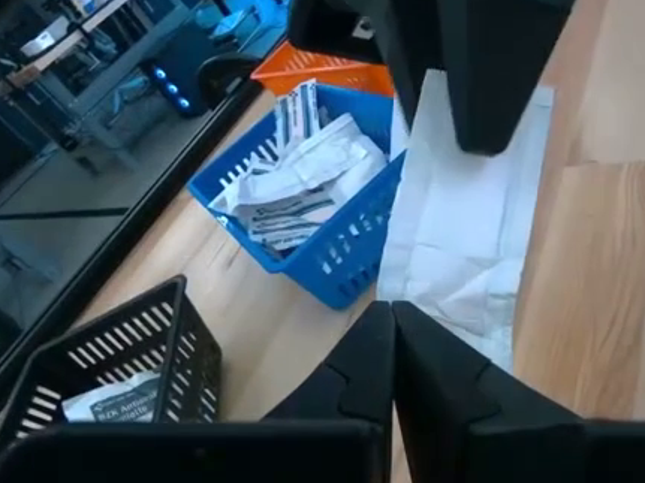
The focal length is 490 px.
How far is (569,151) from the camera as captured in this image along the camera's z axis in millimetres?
257

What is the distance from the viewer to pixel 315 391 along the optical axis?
0.066 m

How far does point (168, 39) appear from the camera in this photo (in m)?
3.442

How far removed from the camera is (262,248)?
0.258m

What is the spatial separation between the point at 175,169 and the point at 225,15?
4.529m

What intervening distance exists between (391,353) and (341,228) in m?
0.157

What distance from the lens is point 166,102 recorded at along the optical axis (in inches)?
147.97

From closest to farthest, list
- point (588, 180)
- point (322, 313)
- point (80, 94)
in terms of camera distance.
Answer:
point (588, 180) < point (322, 313) < point (80, 94)

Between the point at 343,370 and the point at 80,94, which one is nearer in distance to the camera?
the point at 343,370

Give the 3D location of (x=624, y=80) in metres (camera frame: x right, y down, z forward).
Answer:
(0.178, -0.095, 0.273)

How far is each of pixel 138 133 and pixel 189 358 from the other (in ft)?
13.766

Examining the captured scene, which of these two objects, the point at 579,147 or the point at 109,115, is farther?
the point at 109,115

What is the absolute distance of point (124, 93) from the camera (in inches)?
158.10

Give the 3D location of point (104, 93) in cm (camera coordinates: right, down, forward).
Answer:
(-153.4, -104.3, 349.0)

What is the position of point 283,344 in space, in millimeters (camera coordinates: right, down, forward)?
(-21, 58, 273)

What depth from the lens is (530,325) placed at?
0.662ft

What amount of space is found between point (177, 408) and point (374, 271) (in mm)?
119

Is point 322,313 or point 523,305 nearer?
point 523,305

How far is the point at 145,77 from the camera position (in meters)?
3.904

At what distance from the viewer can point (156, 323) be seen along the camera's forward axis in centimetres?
28.1

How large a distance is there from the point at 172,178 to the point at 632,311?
430 millimetres

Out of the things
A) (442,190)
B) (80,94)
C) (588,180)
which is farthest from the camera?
(80,94)

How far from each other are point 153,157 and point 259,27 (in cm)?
151.9
